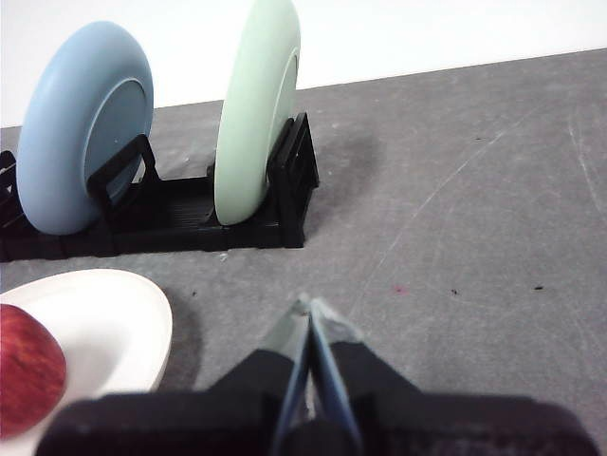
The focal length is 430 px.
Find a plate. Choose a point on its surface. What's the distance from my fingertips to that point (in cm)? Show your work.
Where the fingertips would meet: at (310, 309), depth ~ 13.4 cm
Plate: at (91, 104), depth ~ 33.0 cm
Ahead = object depth - fingertip depth = 33.0 - 13.4 = 19.6 cm
Right of the fingertips ~ -16.9 cm
Down from the fingertips ~ -12.0 cm
Distance = sqrt(ahead**2 + right**2 + down**2) = sqrt(19.6**2 + (-16.9)**2 + (-12.0)**2) = 28.5 cm
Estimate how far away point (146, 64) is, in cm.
41.1
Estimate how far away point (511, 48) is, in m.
0.670
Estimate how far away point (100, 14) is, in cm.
73.3
